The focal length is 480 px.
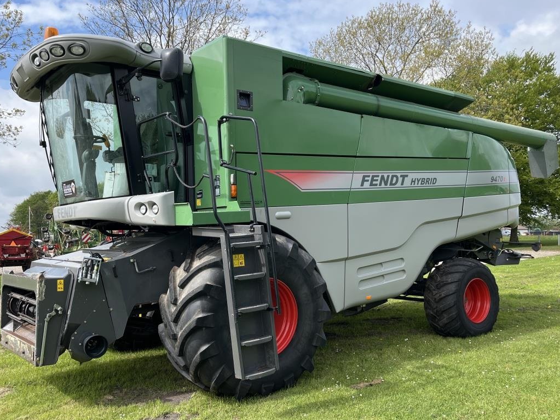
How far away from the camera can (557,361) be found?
493 cm

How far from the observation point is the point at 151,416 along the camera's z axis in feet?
12.4

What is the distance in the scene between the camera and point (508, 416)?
11.7 ft

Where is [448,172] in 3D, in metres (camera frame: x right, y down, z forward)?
(2.23, -0.50, 6.43)

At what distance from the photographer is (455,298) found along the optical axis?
6.05 m

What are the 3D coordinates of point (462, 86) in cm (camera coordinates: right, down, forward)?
(890, -600, 2387)

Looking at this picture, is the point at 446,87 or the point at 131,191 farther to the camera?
the point at 446,87

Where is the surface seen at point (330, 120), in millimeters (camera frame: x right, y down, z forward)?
(534, -946, 5166)

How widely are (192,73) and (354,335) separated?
12.8ft

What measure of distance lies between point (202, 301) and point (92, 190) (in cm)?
178

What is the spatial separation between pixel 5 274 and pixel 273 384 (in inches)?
116

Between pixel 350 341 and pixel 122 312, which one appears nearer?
pixel 122 312

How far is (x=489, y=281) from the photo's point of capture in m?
6.60

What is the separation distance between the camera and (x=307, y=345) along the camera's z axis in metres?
4.38

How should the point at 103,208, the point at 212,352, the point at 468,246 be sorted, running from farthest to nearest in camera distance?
the point at 468,246
the point at 103,208
the point at 212,352

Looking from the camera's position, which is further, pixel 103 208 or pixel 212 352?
pixel 103 208

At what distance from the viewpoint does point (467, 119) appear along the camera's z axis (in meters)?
7.06

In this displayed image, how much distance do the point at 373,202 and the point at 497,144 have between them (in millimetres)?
3101

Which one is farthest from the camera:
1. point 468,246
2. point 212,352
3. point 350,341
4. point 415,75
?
point 415,75

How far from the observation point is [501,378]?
14.6 feet

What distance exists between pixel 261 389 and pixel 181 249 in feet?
5.02

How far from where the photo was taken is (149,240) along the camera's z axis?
4.71 m

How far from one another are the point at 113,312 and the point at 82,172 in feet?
4.95
